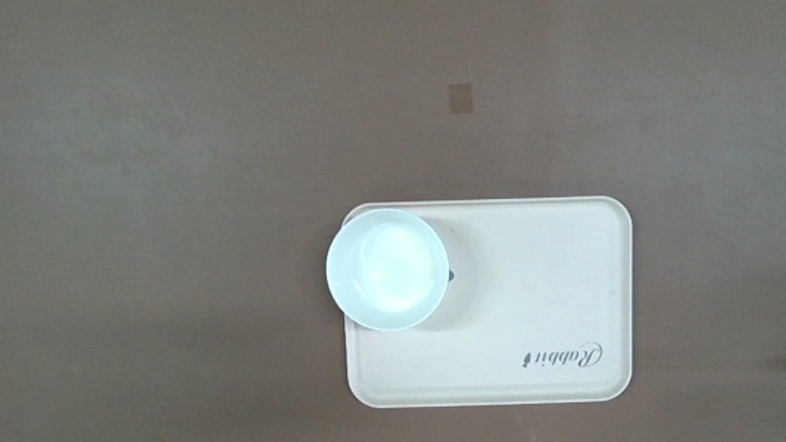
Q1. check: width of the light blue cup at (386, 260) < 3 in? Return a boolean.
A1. false

